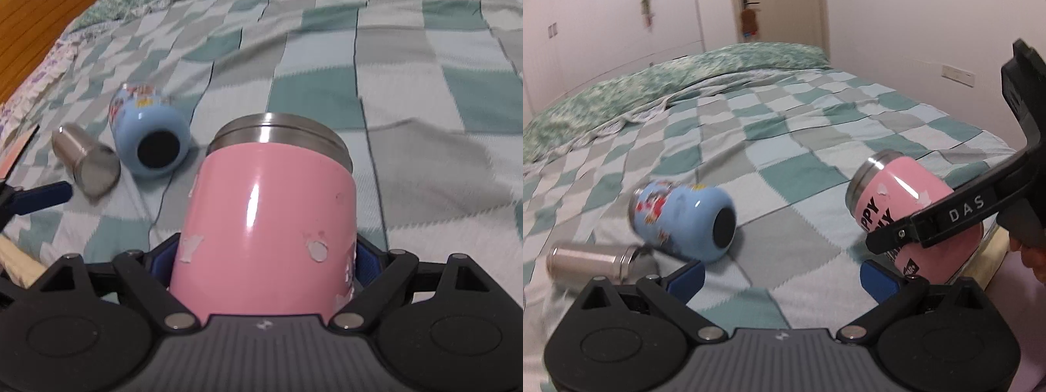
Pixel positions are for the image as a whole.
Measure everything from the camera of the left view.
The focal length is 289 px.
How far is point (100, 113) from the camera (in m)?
0.48
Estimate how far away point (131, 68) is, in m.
0.57
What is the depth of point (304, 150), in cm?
10.8
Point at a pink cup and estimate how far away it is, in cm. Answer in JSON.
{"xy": [269, 222], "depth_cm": 9.1}
